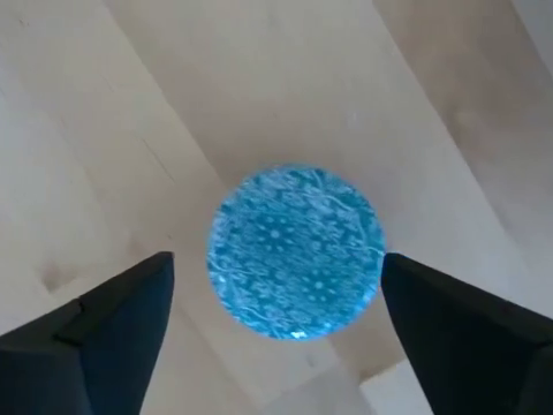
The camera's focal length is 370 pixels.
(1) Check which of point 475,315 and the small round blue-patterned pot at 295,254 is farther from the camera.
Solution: The small round blue-patterned pot at 295,254
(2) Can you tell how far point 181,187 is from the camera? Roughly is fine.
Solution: 161 mm
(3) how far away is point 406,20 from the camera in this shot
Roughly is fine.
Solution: 159 mm
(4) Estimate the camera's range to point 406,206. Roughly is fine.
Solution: 169 mm
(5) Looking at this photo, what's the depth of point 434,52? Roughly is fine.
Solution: 161 mm
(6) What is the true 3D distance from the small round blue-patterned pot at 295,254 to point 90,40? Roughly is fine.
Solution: 123 mm
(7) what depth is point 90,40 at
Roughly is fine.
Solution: 150 mm
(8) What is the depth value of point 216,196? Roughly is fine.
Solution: 163 mm
